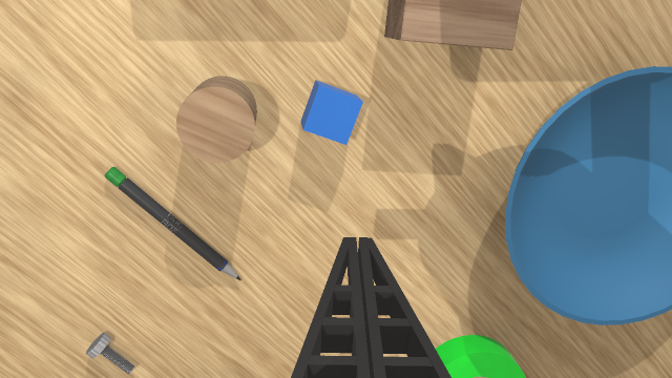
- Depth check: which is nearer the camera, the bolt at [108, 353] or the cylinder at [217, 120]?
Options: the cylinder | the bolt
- the cylinder
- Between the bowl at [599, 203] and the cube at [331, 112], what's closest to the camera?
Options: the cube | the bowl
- the cube
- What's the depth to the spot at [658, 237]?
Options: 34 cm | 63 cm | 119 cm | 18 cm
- 34 cm
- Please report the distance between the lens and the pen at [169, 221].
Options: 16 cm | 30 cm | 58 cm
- 30 cm
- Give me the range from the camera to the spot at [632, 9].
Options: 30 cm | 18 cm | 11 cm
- 30 cm
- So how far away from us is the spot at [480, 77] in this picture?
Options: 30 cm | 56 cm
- 30 cm
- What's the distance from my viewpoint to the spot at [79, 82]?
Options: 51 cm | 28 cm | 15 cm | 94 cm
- 28 cm
